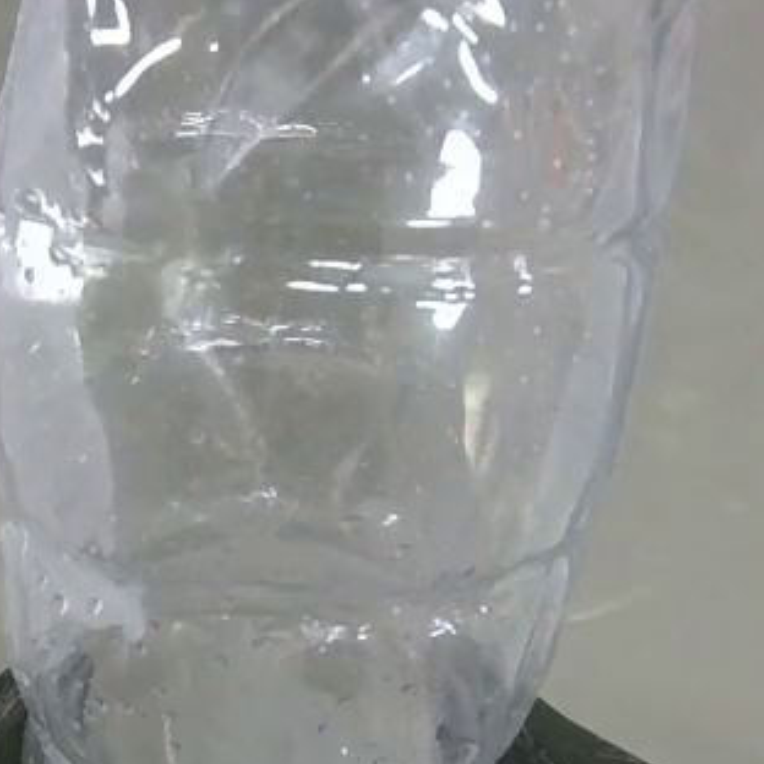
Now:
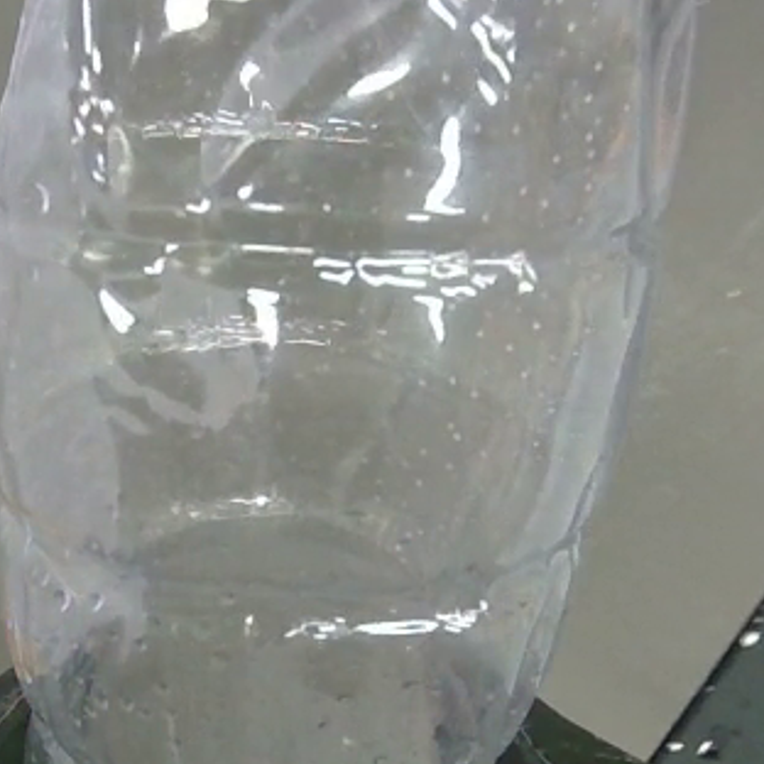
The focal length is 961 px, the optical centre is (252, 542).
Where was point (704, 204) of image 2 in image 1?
[697, 166]
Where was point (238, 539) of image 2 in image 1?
moved
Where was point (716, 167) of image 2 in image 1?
[702, 116]
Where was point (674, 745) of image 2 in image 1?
out of view
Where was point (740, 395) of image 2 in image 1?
out of view
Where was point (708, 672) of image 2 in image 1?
out of view
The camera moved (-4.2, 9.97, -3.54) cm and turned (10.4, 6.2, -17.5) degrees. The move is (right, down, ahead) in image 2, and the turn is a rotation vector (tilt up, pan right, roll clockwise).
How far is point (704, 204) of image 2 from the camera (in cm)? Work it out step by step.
In image 1: (697, 166)
Lens distortion: small
Without the rotation = (697, 166) rotated by (-10.4, -6.2, 17.5) degrees = (621, 486)
Parallax in y = 486 - 204 = 282 px
Pixels from centre = 486 - 542 = -56 px
Depth = (focal length · move down - pixels from centre · move ahead) / parallax = (961 · 9.97 - (-56) · (-3.54)) / 282 = (9581.17 - 198.24) / 282 = 9382.93 / 282 = 33.3 cm
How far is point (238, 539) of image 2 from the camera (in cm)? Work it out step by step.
In image 1: it moved, so can't triangulate
Depth ≈ 14.7 cm
